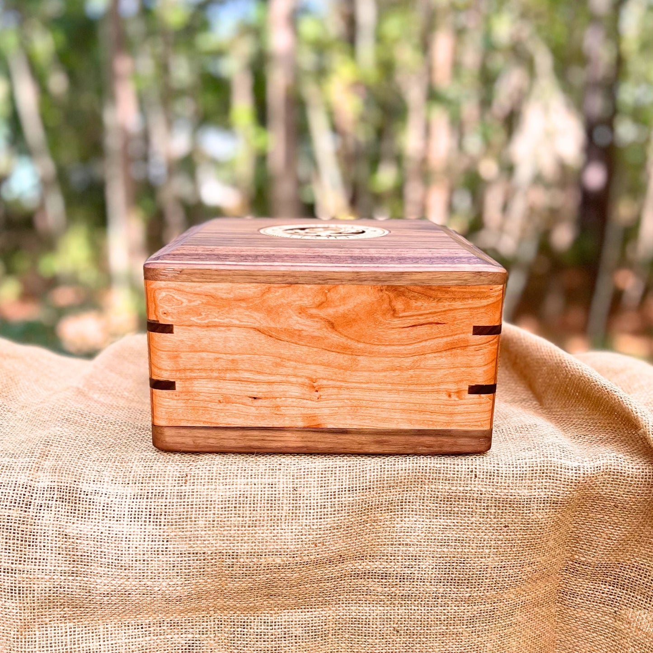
Of the box lid @ column 324, row 252 and the circular medallion @ column 325, row 232, the one nearer the lens is the box lid.
Of the two, the box base trim @ column 319, row 439 and the surface at column 620, row 375, the one nearest the camera is the box base trim @ column 319, row 439.
The camera's distance to the surface at column 515, row 538 comes out to 546 mm.
From the viewpoint of this photo, the square wooden box @ column 322, row 338 is 530 mm away.
